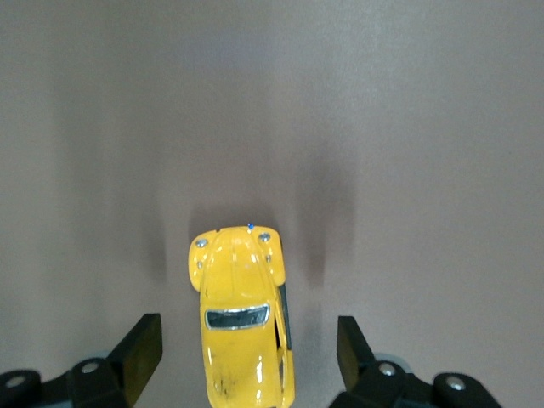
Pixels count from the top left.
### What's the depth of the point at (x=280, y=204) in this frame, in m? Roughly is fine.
0.18m

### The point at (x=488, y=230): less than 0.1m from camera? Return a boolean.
false

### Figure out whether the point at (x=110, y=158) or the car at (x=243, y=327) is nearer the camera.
the car at (x=243, y=327)

